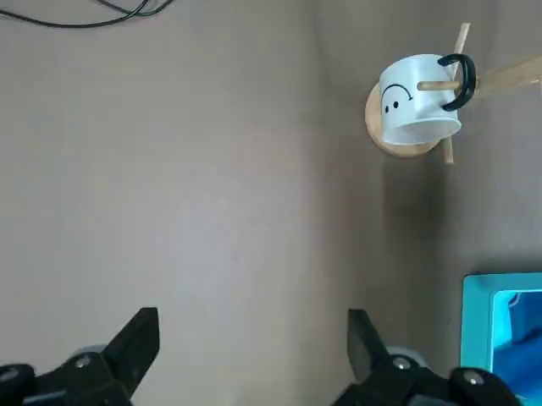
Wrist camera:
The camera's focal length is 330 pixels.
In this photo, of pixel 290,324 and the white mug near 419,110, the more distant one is pixel 290,324.
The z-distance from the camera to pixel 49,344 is 0.64 m.
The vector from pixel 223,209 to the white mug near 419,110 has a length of 0.37 m.
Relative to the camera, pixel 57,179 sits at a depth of 0.60 m.
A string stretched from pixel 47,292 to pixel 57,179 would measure 0.22 m.
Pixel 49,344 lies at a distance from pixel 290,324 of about 0.48 m.
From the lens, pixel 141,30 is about 0.57 m away.
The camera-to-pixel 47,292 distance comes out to 0.63 m.
